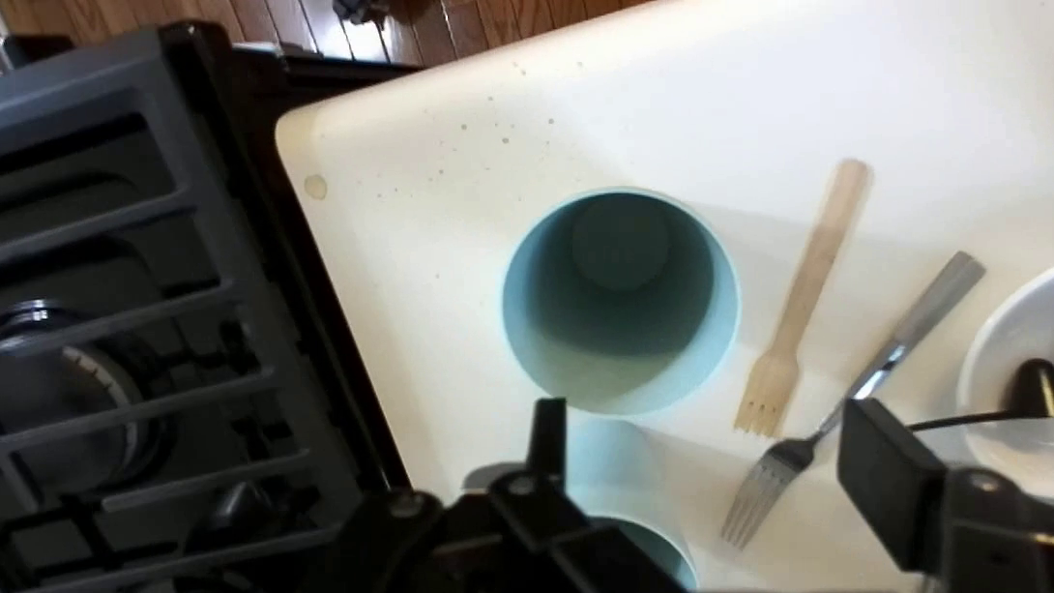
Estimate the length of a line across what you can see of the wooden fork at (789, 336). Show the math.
Physical size ~ 15.7 cm
Edge pixels: (752, 432), (858, 161)
Apparent size = sqrt((858 - 752)**2 + (432 - 161)**2) = 291 px
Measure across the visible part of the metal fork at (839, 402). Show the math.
Physical size ~ 21.2 cm
Edge pixels: (721, 537), (969, 255)
Apparent size = sqrt((969 - 721)**2 + (537 - 255)**2) = 376 px
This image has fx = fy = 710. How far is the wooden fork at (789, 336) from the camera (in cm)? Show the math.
Depth = focal length * physical size / apparent size = 710 * 15.7 / 291 = 38.3 cm
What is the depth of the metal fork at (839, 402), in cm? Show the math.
Depth = focal length * physical size / apparent size = 710 * 21.2 / 376 = 40.0 cm
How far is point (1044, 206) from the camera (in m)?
0.35
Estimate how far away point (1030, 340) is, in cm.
37.0
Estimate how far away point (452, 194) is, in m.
0.38
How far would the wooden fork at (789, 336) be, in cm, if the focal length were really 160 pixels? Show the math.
Depth = focal length * physical size / apparent size = 160 * 15.7 / 291 = 8.6 cm
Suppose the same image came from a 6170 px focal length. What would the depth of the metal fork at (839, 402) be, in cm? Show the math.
Depth = focal length * physical size / apparent size = 6170 * 21.2 / 376 = 347.9 cm
